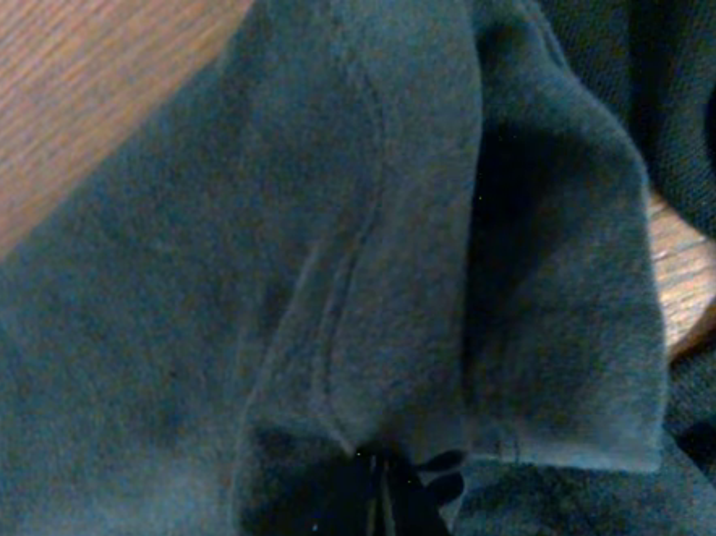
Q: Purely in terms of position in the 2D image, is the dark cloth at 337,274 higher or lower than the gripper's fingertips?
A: Higher.
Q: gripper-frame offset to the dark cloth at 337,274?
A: 8 millimetres to the left / 30 millimetres up / 26 millimetres forward.
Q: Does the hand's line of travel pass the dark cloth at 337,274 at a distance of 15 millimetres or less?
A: No.
